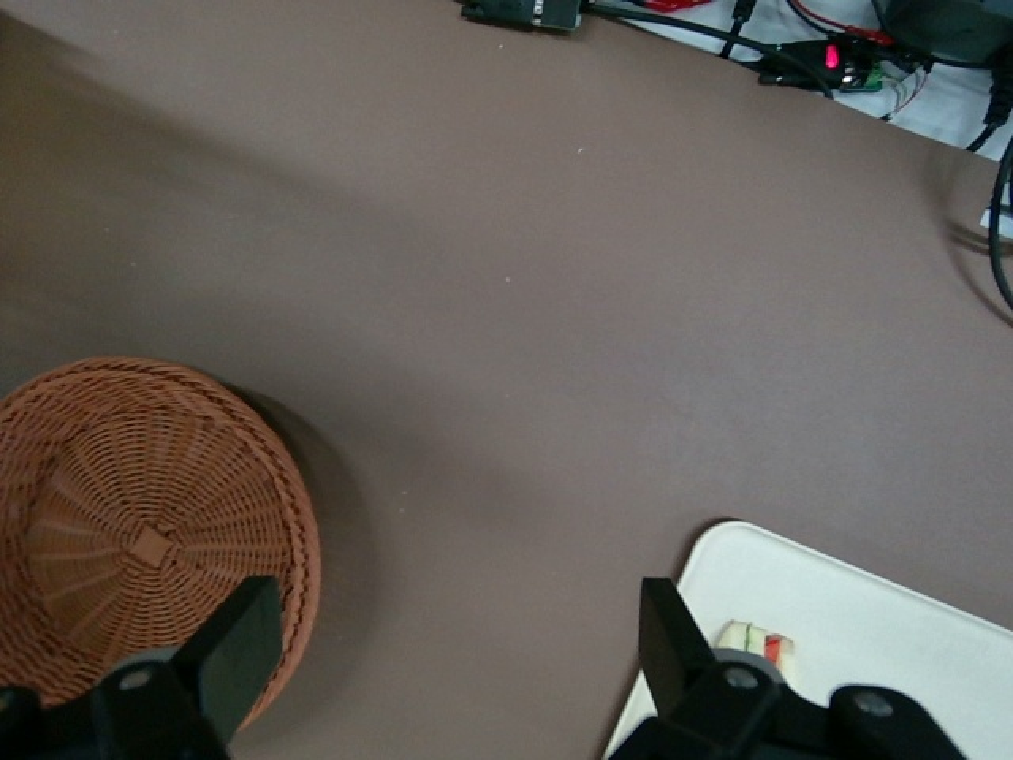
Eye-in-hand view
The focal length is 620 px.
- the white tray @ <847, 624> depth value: 0.457 m
